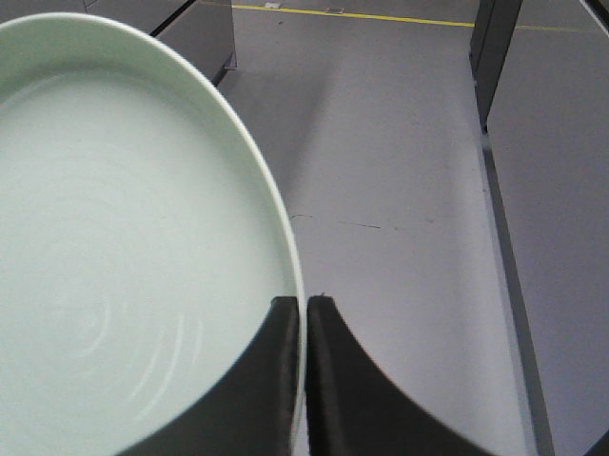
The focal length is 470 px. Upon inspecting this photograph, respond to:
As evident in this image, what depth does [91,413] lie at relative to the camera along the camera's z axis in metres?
0.148

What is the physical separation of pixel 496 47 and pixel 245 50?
1.412 metres

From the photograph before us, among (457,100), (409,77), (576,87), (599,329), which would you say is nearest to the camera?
(599,329)

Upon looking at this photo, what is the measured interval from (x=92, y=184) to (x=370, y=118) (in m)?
2.133

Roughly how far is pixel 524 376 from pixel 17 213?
1.305 metres

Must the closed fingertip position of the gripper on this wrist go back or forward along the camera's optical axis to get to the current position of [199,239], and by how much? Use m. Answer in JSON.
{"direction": "forward", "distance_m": 0.030}

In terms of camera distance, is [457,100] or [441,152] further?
[457,100]

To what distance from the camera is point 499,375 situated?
1.210 m

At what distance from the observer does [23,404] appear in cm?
15.2

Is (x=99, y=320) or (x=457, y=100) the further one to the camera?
(x=457, y=100)

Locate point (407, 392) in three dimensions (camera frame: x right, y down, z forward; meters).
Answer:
(0.264, 0.451, 1.175)

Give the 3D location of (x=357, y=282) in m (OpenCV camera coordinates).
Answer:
(0.171, 0.218, 1.447)

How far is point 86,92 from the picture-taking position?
0.162 meters

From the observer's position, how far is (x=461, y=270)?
148.6 cm

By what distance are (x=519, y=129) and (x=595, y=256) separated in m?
0.717

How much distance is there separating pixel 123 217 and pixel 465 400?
3.919 feet

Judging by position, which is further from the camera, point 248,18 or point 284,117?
point 248,18

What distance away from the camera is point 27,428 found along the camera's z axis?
149 mm

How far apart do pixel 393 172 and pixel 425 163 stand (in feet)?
0.508

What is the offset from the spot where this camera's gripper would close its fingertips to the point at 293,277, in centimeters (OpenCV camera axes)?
(-0.2, -1.3, 0.0)

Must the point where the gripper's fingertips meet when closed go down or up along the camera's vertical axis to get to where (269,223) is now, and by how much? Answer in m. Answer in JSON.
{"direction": "up", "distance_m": 0.027}

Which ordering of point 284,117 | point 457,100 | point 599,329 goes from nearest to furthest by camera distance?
1. point 599,329
2. point 284,117
3. point 457,100

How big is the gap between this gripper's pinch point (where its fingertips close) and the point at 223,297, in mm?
35

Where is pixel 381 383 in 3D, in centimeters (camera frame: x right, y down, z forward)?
(1.3, 2.9, 7.9)

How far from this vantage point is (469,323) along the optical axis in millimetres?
1333

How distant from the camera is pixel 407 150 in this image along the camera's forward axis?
200.8cm

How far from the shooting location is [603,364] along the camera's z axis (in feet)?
2.695
